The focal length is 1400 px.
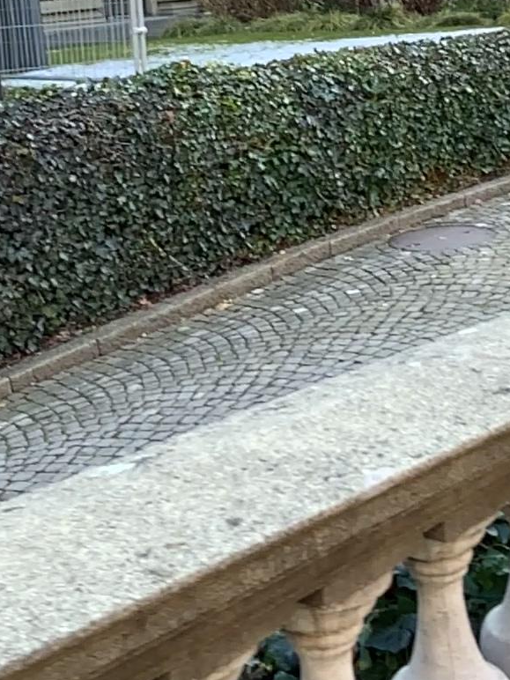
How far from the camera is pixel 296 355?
2.10 m

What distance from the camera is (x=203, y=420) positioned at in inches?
72.5

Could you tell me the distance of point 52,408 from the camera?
76.6 inches

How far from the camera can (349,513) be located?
1683 millimetres

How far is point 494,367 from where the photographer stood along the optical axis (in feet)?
6.60

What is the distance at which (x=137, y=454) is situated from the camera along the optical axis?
5.69 ft
